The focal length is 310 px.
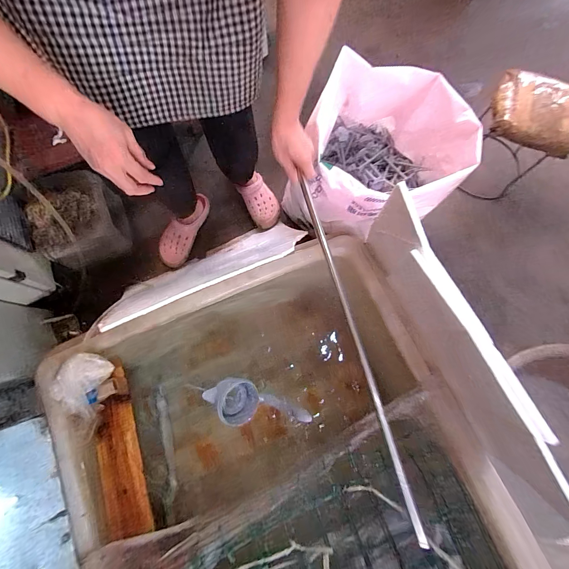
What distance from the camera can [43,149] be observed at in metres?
0.78

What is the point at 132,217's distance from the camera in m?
1.01

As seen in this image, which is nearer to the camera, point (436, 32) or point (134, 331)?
point (134, 331)

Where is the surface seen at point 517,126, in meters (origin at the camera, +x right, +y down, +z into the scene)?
(0.660, -0.452, 0.891)

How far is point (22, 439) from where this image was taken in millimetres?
618

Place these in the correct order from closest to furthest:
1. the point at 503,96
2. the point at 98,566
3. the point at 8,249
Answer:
the point at 98,566 → the point at 8,249 → the point at 503,96

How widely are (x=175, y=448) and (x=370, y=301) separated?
0.61 meters

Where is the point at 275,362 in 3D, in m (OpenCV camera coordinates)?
(-0.026, 0.208, 0.844)

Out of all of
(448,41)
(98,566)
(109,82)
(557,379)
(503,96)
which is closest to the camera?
(109,82)

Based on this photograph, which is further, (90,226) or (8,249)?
(90,226)

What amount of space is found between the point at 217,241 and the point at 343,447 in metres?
0.69

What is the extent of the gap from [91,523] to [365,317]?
28.31 inches

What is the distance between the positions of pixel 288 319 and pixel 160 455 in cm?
46.7

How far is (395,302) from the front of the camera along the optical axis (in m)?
0.73

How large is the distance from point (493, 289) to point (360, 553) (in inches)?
36.88

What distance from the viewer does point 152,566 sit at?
593 mm

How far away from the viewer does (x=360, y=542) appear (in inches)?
25.77

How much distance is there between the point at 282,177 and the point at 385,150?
1.452 feet

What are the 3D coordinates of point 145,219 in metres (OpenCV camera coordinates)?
(-0.482, -0.227, 1.041)

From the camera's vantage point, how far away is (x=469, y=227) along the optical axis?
1182mm

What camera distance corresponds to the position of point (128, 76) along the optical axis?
1.615ft

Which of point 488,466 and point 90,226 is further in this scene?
point 90,226

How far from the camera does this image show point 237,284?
74.5 cm
